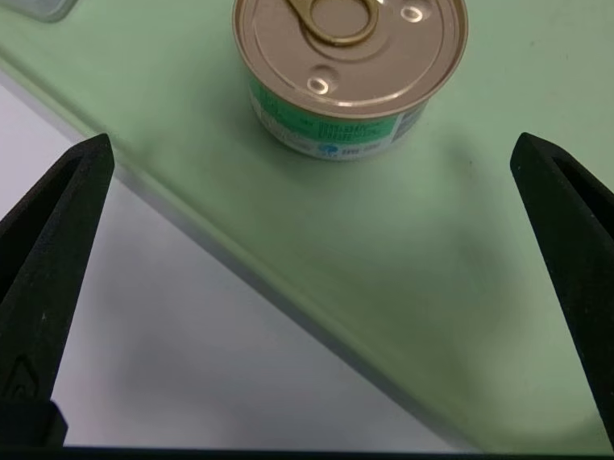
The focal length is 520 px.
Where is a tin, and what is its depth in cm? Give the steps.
Location: (348, 14)
Opposite edges: (247, 65), (466, 11)
Span in pixels = sqrt((466 - 247)**2 + (65 - 11)**2) = 226 px
True span ~ 6.5 cm
Distance from the camera = focal length * true span / span in pixels = 520 * 6.5 / 226 = 15.0 cm
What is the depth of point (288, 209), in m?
0.166
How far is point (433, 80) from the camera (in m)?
0.143
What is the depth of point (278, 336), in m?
0.154
